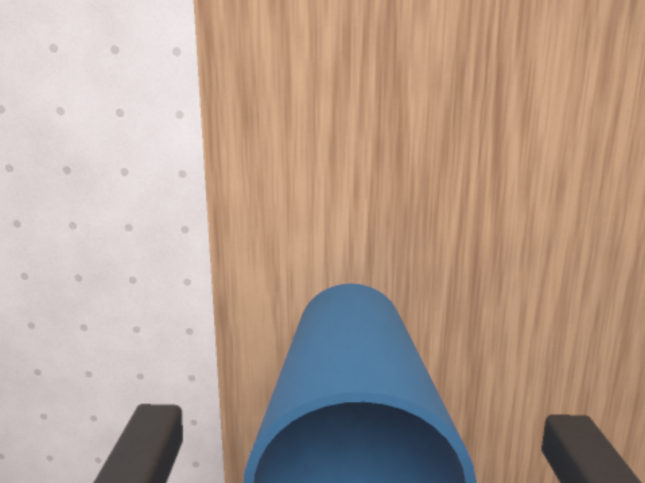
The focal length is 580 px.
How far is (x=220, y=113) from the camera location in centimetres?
23.0

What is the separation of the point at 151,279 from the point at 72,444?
10.0 cm

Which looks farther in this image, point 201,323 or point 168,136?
point 201,323

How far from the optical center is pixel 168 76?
0.23 metres

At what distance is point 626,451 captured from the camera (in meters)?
0.28

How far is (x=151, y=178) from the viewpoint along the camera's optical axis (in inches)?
9.47

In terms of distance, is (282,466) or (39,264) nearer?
(282,466)

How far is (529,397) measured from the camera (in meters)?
0.27

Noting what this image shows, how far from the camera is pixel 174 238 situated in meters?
0.25

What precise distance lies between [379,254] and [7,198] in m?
0.16

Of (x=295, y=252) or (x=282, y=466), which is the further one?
(x=295, y=252)

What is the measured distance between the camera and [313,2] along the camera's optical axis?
0.22 metres

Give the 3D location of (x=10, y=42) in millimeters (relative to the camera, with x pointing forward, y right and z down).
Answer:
(225, -123, -78)

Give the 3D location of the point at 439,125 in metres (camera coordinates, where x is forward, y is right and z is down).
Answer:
(0.230, 0.047, -0.046)

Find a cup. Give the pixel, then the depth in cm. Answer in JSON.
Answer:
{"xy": [356, 437], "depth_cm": 22.5}

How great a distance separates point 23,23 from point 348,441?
20.5 cm

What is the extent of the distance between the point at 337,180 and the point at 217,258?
6.2cm

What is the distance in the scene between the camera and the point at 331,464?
21.1 cm
